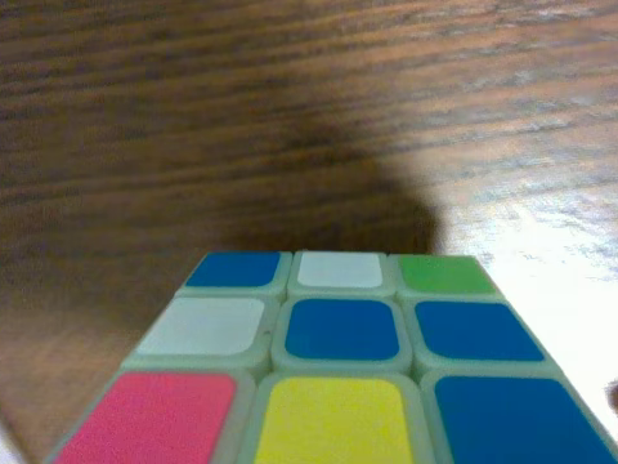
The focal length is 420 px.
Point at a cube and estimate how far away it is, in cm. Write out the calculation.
Pixel: (335, 418)
Opposite edges: (251, 418), (422, 418)
Size in pixels = 422 − 251 = 171 px
Actual size ≈ 2.0 cm
Depth = focal length × actual size / size in pixels = 420 × 2.0 / 171 = 4.9 cm
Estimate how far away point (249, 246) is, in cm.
9.4
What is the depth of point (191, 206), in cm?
9.0
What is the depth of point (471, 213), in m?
0.09
